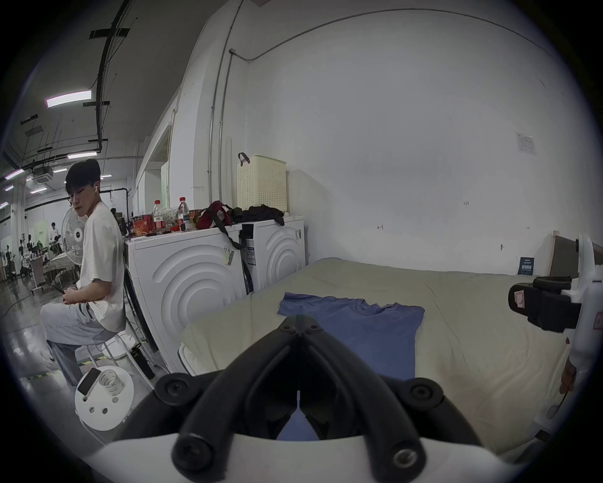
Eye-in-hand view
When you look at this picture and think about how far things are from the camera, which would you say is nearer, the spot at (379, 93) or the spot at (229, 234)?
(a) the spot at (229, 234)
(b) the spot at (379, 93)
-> a
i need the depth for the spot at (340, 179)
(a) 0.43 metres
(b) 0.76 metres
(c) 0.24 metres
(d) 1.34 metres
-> d
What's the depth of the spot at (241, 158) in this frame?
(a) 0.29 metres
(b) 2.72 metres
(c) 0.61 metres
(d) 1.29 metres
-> d
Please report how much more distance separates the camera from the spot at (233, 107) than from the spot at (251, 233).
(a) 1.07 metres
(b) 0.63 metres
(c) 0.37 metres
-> b
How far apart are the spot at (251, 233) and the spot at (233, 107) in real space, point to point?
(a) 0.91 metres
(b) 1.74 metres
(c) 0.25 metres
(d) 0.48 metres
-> b
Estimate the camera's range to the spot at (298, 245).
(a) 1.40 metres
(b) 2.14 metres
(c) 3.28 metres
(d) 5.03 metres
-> a
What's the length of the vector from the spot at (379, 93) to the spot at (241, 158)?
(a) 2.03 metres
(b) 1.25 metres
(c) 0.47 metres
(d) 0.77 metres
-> b
